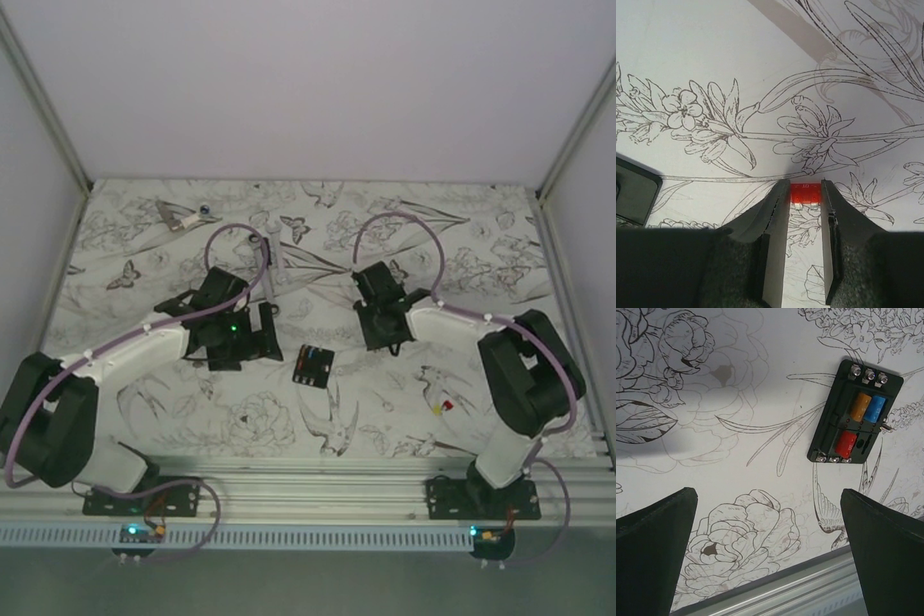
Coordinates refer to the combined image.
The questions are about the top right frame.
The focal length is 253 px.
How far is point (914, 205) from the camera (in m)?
0.16
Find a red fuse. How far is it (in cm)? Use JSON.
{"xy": [804, 193], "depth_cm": 15.1}
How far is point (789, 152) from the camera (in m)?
0.14
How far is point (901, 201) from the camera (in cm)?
16.0
